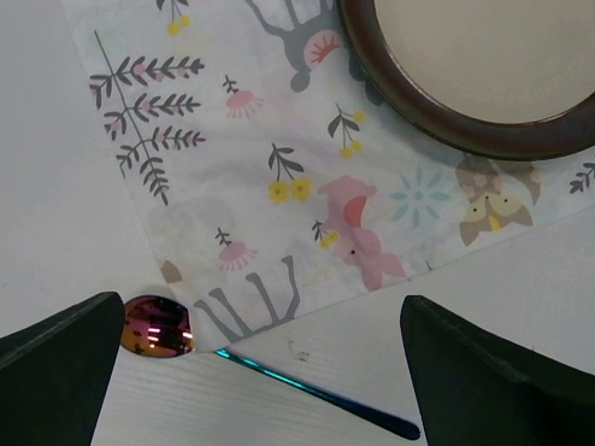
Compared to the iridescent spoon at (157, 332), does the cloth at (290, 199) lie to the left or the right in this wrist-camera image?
right
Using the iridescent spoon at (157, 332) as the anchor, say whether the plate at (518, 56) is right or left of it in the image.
right
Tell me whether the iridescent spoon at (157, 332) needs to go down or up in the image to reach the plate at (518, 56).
up
